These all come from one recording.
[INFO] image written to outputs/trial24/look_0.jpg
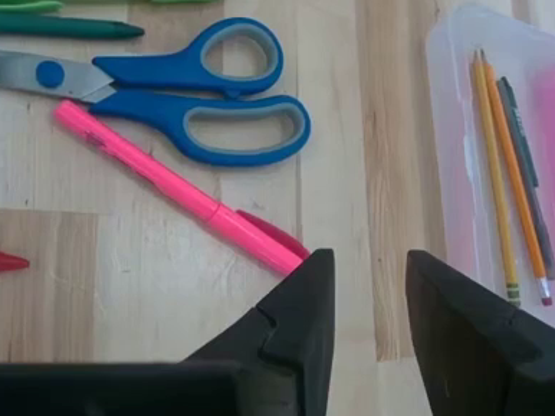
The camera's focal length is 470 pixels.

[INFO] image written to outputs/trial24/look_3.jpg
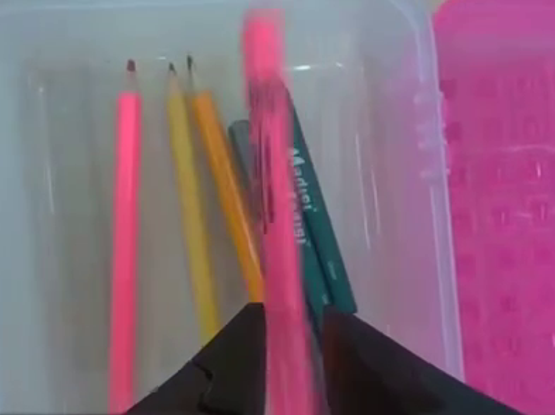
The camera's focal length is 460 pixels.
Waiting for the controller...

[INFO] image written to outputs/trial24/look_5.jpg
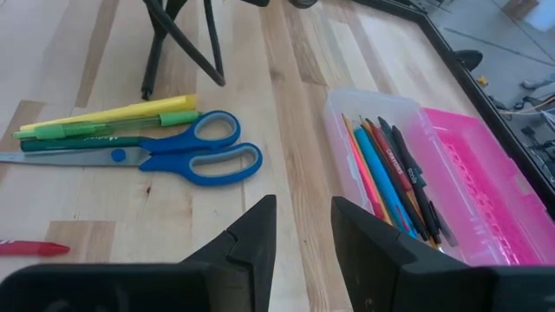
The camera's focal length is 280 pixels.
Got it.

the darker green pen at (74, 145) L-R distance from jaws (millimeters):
164 to the left
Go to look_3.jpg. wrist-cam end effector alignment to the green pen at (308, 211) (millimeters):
9 to the right, 11 up
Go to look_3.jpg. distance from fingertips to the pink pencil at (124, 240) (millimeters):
67
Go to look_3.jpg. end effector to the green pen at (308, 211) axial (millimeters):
51
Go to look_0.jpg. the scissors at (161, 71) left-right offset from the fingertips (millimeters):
84 to the left
